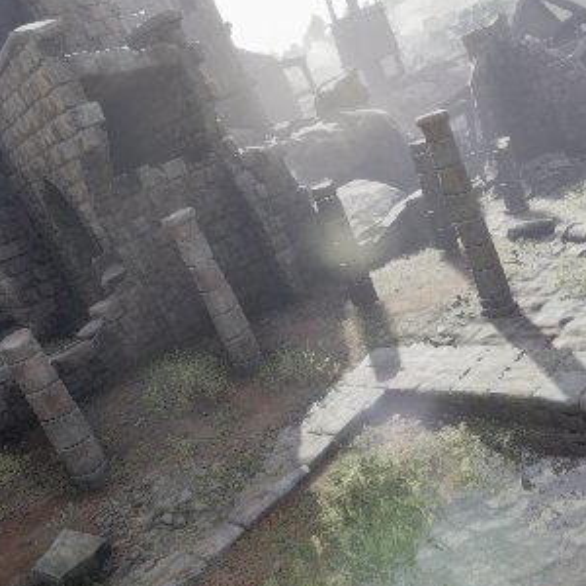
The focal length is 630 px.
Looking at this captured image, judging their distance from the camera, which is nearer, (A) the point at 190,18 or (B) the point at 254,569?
(B) the point at 254,569

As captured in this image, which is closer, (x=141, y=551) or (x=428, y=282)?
(x=141, y=551)

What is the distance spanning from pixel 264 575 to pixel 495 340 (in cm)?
568

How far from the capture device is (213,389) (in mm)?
11785

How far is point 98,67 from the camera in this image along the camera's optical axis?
1289 centimetres

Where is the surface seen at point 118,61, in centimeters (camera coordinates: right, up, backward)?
(-334, 455, -1311)

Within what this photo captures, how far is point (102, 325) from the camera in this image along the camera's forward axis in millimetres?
13336

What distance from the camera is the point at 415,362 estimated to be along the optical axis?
10382 mm

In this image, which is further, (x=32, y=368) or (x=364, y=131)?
(x=364, y=131)

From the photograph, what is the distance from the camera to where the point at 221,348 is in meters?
13.6

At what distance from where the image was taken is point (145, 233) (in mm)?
14018

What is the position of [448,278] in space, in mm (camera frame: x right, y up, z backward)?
(3749, 336, -14514)

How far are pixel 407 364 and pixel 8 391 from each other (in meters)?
7.33

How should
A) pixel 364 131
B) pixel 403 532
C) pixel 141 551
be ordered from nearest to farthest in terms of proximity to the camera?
1. pixel 403 532
2. pixel 141 551
3. pixel 364 131

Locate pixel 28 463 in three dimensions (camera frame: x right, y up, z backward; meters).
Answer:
(-4.40, -2.93, -11.18)

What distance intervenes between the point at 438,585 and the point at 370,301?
8246 mm

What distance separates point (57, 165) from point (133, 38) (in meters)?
3.83

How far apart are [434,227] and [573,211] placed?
155 inches

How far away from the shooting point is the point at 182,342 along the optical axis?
14065 millimetres

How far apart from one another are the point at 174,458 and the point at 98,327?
4.01 meters

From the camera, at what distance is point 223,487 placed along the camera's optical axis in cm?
942

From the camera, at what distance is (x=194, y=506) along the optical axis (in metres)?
9.12

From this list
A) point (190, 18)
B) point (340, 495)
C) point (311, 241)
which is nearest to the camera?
point (340, 495)
